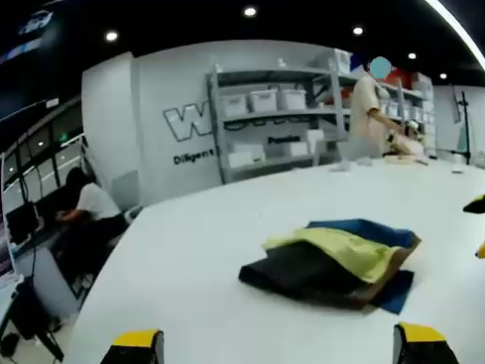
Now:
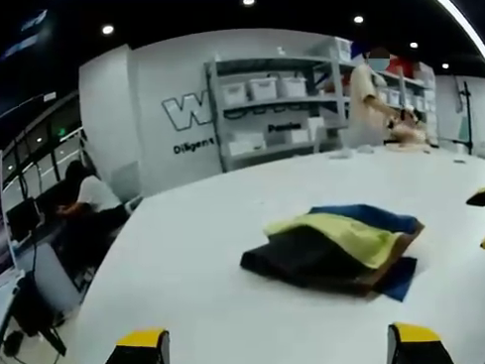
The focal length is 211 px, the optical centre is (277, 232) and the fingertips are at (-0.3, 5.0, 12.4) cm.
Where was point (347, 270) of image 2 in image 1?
[344, 285]
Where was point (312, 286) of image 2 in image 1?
[310, 300]
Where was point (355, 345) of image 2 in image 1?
[352, 357]
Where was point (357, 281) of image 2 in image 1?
[353, 295]
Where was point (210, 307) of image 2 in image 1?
[208, 318]
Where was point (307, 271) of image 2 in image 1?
[305, 285]
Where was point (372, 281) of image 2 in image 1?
[368, 295]
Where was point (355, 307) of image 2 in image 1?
[352, 321]
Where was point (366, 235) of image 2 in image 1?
[364, 250]
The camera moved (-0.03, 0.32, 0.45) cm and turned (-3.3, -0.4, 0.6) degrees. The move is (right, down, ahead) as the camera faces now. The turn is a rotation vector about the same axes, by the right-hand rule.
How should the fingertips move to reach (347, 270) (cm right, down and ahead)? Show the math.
In image 1: (344, 285)
Lens distortion: small
Without the rotation = (344, 285) rotated by (3.3, 0.4, -0.6) degrees = (345, 272)
Shift in x = 345 - 347 = -2 px, too small to triangulate
Estimated depth ≈ 26.3 cm
Right of the camera ≈ 9.3 cm
Down from the camera ≈ 5.0 cm
Offset = (right, down, depth) - fingertips = (9.3, 5.0, 26.3) - (-0.3, 5.0, 12.4) = (9.6, 0.0, 13.9) cm
Between the fingers? no
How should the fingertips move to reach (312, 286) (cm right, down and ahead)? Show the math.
In image 1: (310, 300)
Lens distortion: small
Without the rotation = (310, 300) rotated by (3.3, 0.4, -0.6) degrees = (312, 287)
Shift in y = 287 - 286 = 1 px, too small to triangulate
Estimated depth ≈ 28.2 cm
Right of the camera ≈ 4.9 cm
Down from the camera ≈ 7.4 cm
Offset = (right, down, depth) - fingertips = (4.9, 7.4, 28.2) - (-0.3, 5.0, 12.4) = (5.2, 2.4, 15.8) cm
Between the fingers? no
